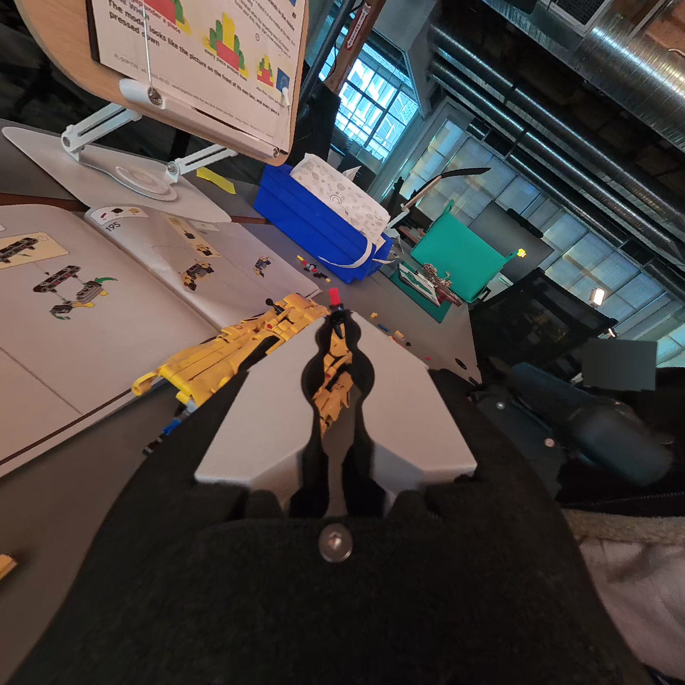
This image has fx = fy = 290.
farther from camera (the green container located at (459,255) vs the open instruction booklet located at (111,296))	green container
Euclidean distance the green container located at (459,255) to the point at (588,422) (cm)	140.8
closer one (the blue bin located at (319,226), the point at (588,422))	point at (588,422)
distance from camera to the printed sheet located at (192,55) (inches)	11.4
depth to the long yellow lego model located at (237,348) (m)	0.222
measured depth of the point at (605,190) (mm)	4651
